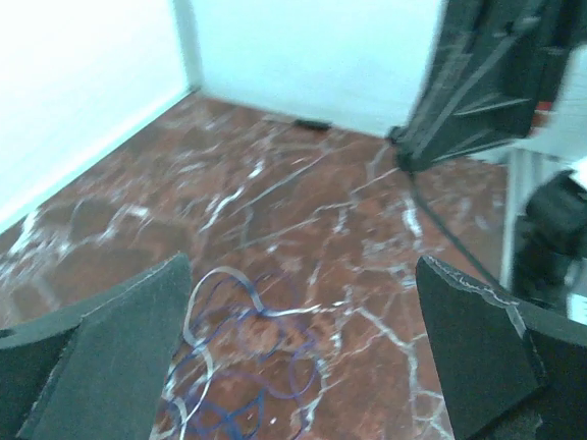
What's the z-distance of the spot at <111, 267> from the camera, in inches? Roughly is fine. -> about 22 inches
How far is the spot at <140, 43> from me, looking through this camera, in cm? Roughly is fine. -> about 78 centimetres
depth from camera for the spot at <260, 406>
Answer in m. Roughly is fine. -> about 0.42 metres
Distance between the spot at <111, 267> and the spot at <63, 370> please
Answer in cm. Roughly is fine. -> about 52 centimetres
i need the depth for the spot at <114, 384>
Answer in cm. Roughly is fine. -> about 10 centimetres
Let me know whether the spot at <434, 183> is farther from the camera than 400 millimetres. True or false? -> true
